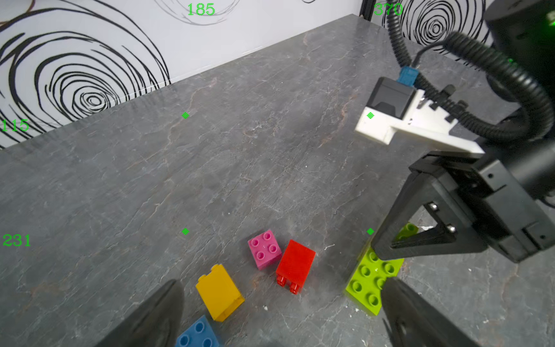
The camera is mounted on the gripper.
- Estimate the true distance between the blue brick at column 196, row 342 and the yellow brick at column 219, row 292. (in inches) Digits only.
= 1.8
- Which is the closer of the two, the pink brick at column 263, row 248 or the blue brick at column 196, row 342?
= blue brick
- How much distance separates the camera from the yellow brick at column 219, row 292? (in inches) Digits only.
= 8.8
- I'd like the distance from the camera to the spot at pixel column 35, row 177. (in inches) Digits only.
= 13.8
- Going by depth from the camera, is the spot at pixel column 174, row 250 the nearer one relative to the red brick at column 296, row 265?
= no
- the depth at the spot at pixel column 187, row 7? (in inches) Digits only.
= 16.8
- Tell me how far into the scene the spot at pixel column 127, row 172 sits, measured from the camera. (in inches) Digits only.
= 13.8
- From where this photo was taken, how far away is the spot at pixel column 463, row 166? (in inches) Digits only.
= 6.1
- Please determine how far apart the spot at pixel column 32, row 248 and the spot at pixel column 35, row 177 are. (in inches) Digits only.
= 5.0
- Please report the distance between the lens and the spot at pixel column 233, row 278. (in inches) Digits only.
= 10.2
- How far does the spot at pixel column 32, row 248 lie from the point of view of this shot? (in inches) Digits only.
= 11.3
